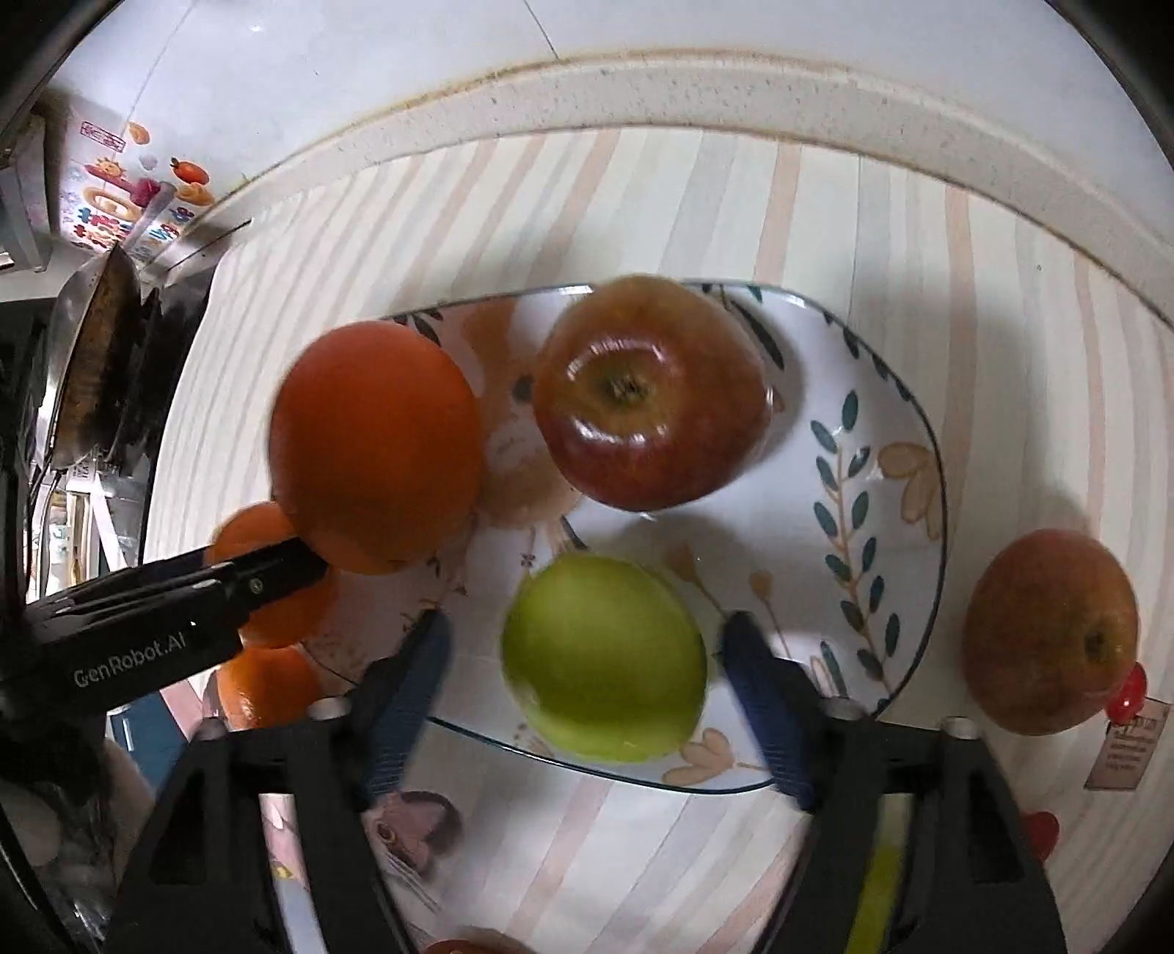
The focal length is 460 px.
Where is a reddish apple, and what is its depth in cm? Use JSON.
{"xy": [650, 382], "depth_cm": 9.5}
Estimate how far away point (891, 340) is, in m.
0.134
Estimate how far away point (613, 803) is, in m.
0.147
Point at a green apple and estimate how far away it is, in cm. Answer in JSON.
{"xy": [601, 647], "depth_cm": 9.8}
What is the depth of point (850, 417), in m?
0.122
